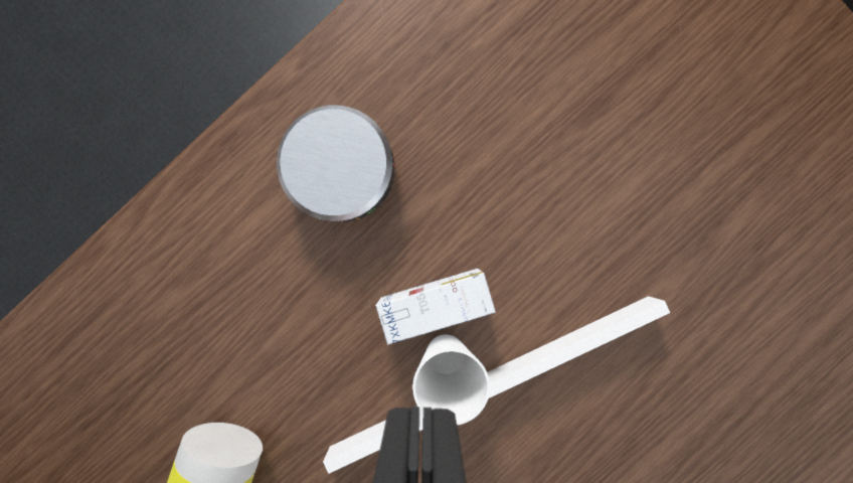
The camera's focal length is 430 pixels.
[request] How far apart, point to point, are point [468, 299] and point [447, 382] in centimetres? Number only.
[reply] 7.0
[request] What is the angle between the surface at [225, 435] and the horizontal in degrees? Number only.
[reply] 90
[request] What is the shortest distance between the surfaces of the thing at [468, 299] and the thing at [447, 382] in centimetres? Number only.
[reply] 0.9
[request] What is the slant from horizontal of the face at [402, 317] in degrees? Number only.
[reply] 0
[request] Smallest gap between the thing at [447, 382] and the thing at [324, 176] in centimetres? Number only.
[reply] 10.8
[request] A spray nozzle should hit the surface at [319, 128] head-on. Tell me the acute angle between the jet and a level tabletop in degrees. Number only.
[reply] 90
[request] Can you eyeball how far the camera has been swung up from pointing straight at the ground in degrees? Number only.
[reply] 1
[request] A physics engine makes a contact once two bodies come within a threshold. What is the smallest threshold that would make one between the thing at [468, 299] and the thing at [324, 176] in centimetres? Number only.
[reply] 6.5
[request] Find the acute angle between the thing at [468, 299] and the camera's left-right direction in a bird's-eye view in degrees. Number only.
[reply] 17
